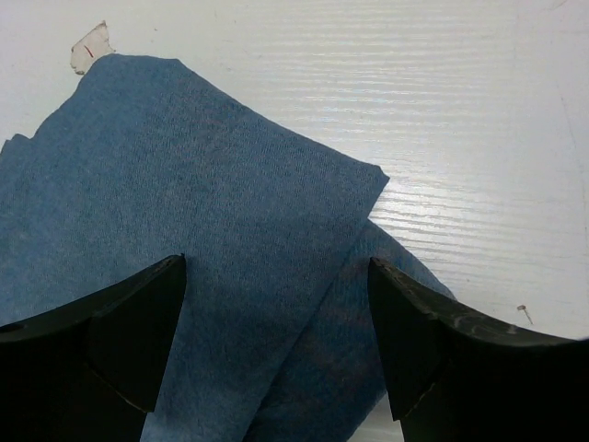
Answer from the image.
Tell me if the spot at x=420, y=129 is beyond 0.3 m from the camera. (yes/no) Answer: No
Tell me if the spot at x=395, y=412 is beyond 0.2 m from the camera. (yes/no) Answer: No
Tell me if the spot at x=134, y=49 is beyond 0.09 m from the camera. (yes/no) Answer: Yes
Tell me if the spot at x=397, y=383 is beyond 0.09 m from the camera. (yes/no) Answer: Yes
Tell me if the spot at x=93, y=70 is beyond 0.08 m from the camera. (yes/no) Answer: Yes
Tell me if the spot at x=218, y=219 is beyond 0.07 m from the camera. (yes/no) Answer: Yes
